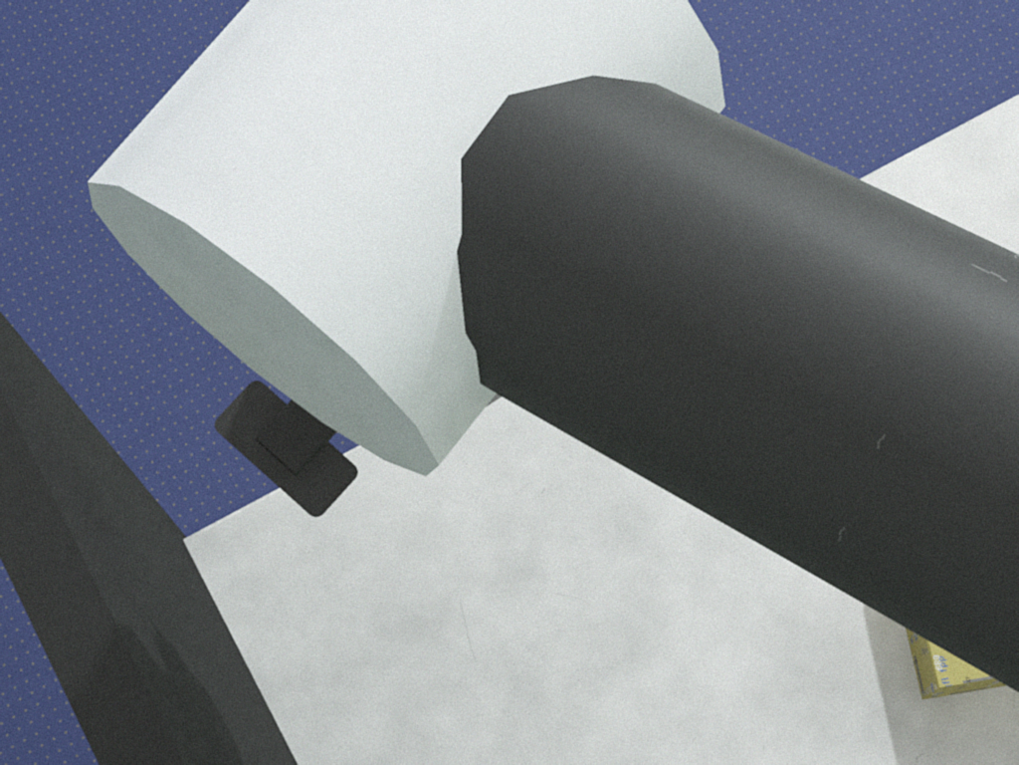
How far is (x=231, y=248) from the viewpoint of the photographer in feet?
1.181

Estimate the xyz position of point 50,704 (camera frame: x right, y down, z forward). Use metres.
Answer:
(-0.382, 0.268, 1.514)

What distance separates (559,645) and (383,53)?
0.573 m

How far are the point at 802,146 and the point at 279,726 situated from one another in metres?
0.933

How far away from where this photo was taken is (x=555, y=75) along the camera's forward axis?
0.379 m

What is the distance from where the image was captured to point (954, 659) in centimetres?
86.5

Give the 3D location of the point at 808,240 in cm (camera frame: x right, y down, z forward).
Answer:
(5.7, -2.7, 34.8)

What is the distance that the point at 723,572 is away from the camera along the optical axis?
0.918 meters

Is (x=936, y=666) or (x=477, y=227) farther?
(x=936, y=666)

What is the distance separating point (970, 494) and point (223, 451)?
1.294 m

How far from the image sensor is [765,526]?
359mm

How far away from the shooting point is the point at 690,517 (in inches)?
36.47

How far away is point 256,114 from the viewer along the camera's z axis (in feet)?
1.218

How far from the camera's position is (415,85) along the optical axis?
14.58 inches

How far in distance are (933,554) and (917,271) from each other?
0.053 meters

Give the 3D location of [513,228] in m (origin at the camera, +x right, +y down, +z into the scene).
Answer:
(0.001, -0.031, 0.366)

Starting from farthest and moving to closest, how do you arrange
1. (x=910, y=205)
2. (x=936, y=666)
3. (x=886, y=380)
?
1. (x=936, y=666)
2. (x=910, y=205)
3. (x=886, y=380)

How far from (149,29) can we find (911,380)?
4.811 feet

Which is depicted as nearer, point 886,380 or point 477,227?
point 886,380

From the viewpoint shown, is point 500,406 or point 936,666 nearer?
point 936,666

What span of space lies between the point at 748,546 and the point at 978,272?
0.587 m

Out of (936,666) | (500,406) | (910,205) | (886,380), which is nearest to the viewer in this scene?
(886,380)

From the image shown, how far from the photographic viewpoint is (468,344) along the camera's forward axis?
1.248ft
